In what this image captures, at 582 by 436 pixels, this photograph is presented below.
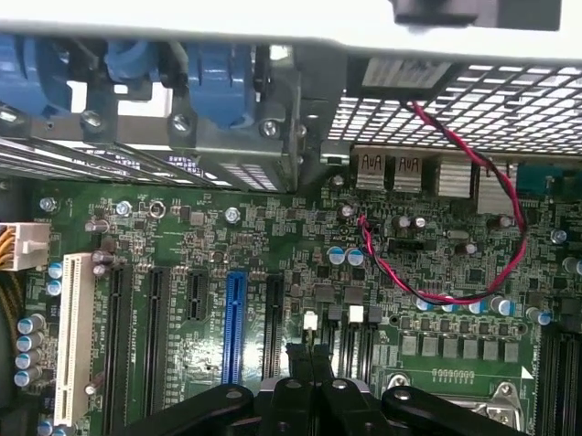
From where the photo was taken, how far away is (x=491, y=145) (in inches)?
5.72

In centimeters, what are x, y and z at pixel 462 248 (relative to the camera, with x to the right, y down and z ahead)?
(8.6, 1.5, 18.0)

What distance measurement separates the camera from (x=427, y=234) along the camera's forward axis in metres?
0.189

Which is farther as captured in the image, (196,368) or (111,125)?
(196,368)

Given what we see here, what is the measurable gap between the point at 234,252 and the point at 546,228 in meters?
0.165

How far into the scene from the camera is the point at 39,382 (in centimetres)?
19.2

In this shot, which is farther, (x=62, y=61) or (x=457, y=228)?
(x=457, y=228)

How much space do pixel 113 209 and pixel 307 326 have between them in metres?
0.120

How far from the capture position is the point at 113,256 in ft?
0.622

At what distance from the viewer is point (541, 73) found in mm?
74

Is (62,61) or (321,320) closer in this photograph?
(62,61)

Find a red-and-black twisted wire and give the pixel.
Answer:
[477, 158]

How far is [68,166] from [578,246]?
24.7 cm

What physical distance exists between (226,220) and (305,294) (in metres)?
0.057

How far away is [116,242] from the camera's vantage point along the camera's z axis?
0.192 meters

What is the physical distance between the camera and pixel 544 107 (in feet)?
0.315

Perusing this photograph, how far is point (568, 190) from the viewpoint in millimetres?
181

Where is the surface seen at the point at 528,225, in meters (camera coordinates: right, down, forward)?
(0.125, 0.004, 0.187)
